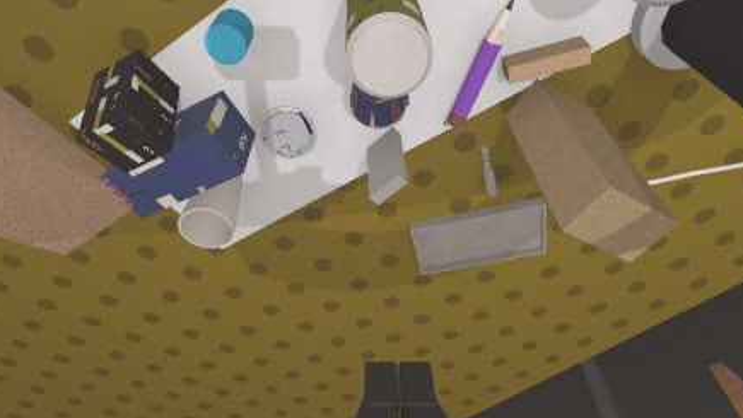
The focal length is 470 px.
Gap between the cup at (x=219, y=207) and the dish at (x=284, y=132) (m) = 0.046
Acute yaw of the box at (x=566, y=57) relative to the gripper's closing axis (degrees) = 16
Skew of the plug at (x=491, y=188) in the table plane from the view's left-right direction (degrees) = 72
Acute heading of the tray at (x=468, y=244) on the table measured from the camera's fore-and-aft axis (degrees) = 79
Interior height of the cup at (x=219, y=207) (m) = 0.078
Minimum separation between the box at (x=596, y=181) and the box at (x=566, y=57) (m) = 0.014
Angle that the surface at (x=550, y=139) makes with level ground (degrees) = 90
